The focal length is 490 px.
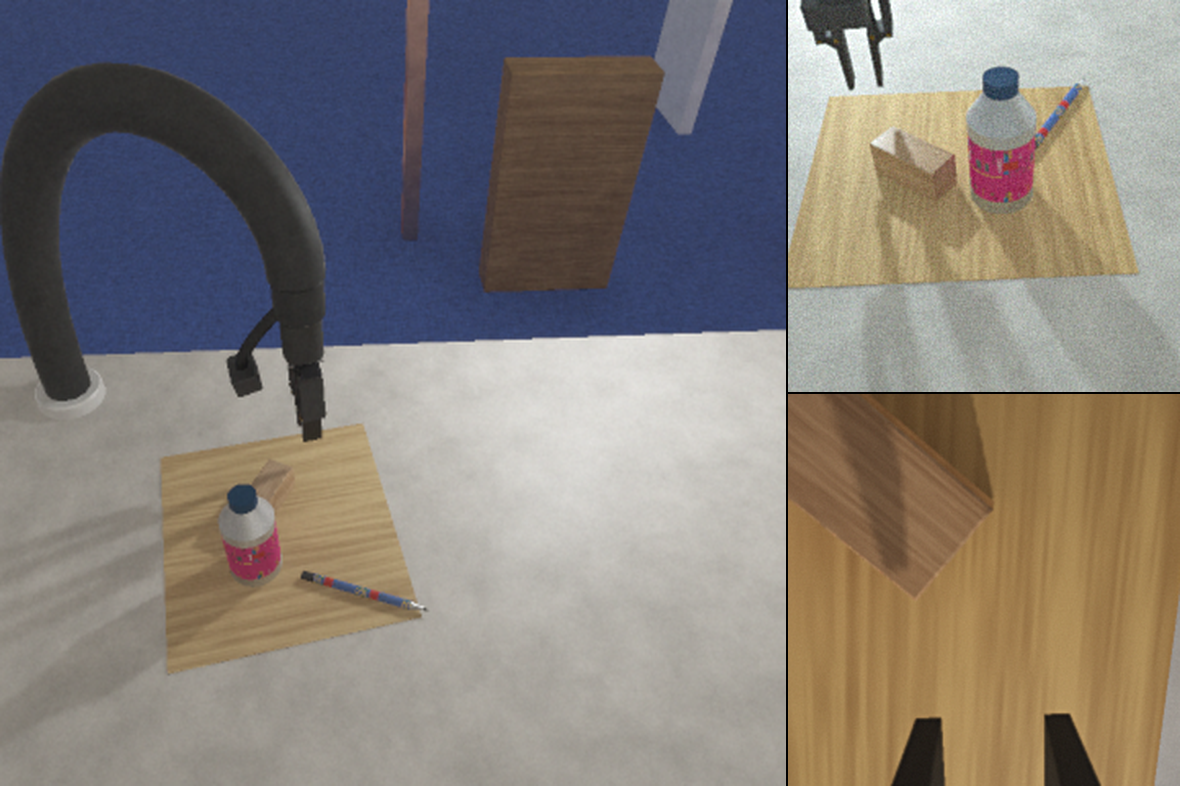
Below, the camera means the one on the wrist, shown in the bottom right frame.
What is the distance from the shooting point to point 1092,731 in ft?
0.61

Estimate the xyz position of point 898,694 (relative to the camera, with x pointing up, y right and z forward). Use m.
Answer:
(-0.039, -0.032, 0.184)

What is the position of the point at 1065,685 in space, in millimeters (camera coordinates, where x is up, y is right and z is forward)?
(-35, 30, 182)

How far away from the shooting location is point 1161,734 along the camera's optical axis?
0.19 meters

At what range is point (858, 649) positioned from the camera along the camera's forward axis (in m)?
0.18

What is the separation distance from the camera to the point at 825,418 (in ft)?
0.41

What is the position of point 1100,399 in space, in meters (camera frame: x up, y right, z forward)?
(0.062, 0.038, 0.158)

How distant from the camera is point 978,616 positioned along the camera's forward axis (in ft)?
0.58

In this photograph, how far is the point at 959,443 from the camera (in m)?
0.16

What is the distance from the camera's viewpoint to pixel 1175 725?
0.609ft

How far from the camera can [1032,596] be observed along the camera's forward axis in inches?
6.85

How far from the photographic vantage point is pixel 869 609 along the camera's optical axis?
0.18 m
